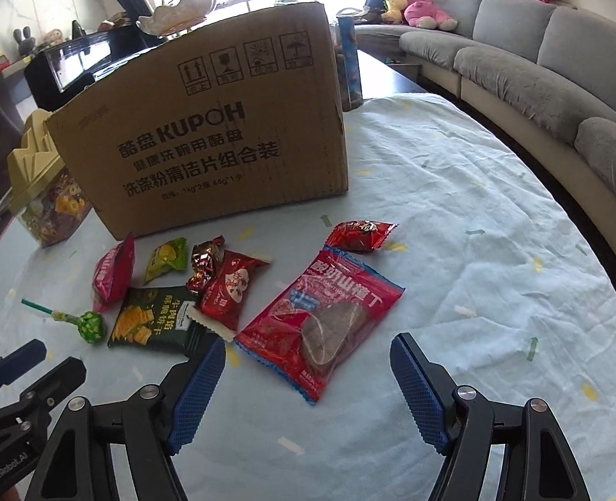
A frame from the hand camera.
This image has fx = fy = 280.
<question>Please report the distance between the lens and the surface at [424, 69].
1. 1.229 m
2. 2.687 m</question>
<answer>1.</answer>
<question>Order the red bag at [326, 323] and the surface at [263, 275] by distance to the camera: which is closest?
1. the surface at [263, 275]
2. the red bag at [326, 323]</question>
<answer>2.</answer>
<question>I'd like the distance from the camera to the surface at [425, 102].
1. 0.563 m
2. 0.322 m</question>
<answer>2.</answer>
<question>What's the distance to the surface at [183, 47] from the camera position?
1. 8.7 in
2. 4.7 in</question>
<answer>2.</answer>
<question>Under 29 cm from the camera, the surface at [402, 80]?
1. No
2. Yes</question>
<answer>1.</answer>
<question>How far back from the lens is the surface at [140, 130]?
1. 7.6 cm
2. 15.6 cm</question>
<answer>2.</answer>
